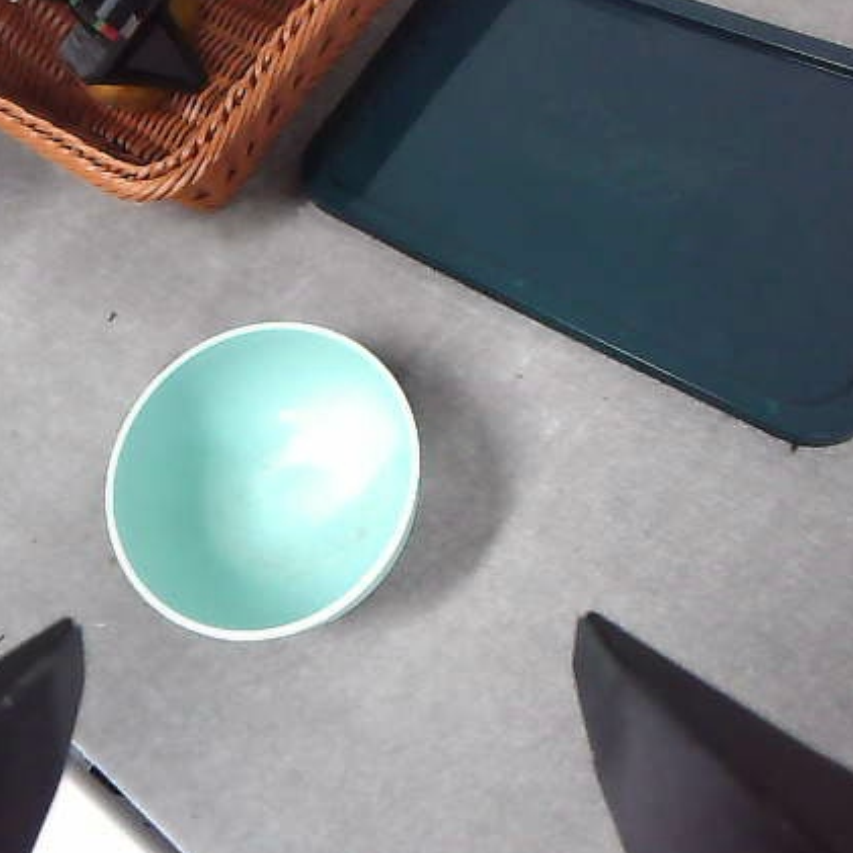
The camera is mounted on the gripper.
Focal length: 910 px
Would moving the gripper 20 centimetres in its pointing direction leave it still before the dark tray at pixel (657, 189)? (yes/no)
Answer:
Yes
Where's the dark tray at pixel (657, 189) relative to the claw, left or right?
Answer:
right
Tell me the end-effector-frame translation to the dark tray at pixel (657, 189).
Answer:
Right 13.7 centimetres, then up 2.6 centimetres, then forward 28.8 centimetres
